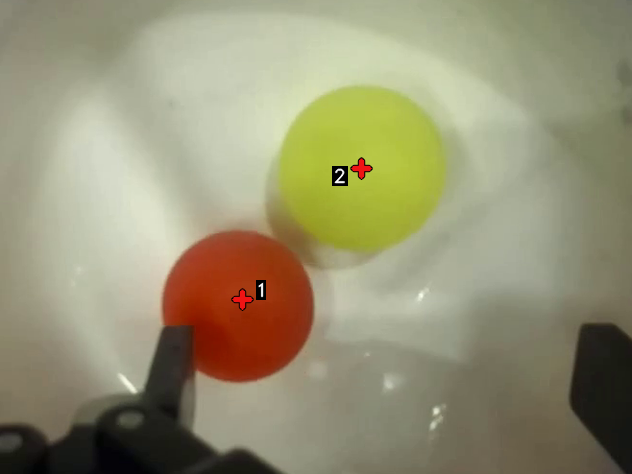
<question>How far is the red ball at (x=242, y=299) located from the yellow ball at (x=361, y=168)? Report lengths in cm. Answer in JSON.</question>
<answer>{"estimate_cm": 4.3}</answer>
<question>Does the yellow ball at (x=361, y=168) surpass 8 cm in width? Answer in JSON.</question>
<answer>{"estimate": false}</answer>
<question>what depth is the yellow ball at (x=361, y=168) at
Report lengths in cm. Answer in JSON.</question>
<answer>{"estimate_cm": 16.8}</answer>
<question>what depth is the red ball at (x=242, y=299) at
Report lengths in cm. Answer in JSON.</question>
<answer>{"estimate_cm": 16.2}</answer>
